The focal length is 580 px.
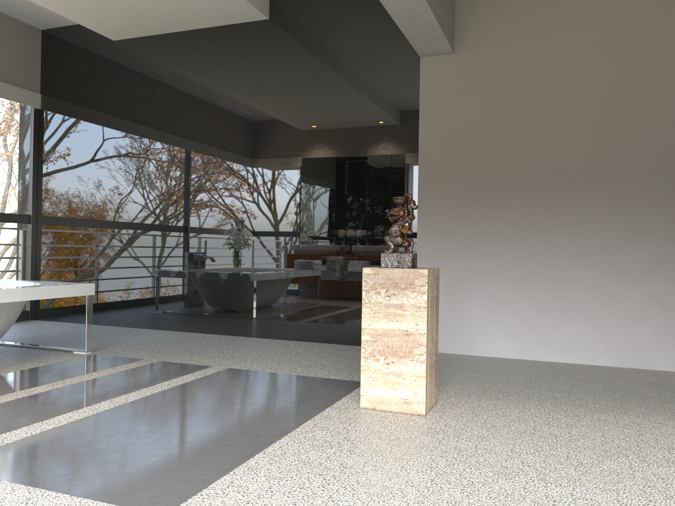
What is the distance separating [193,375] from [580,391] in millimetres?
2279

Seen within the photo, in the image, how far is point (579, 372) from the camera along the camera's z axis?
3.86 meters

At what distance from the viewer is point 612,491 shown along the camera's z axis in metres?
1.93

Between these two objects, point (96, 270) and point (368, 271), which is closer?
point (368, 271)

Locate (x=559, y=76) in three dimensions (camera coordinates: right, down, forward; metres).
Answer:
(1.61, -1.24, 4.24)

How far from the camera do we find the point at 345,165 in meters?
4.82

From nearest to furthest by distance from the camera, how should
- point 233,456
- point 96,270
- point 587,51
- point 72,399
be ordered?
point 233,456 < point 72,399 < point 587,51 < point 96,270

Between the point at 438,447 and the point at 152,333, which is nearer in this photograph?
the point at 438,447

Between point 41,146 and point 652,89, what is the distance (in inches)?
220

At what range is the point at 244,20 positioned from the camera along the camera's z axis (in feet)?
16.9

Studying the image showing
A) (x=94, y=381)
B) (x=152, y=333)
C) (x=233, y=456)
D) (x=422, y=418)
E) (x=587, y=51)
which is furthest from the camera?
(x=152, y=333)

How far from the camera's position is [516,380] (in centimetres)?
359

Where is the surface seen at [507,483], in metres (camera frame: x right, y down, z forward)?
(0.58, 0.80, 1.98)

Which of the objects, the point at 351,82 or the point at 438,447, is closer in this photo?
the point at 438,447

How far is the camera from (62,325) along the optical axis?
222 inches

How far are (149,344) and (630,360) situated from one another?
11.8ft

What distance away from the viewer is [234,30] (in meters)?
5.22

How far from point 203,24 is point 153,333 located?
281 centimetres

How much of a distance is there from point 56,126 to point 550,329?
200 inches

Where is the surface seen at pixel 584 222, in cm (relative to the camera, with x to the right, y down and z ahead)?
(176, -18, 417)

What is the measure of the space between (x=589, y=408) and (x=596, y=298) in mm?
1361

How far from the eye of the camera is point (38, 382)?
3304 millimetres

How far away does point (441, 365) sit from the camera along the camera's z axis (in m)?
4.00
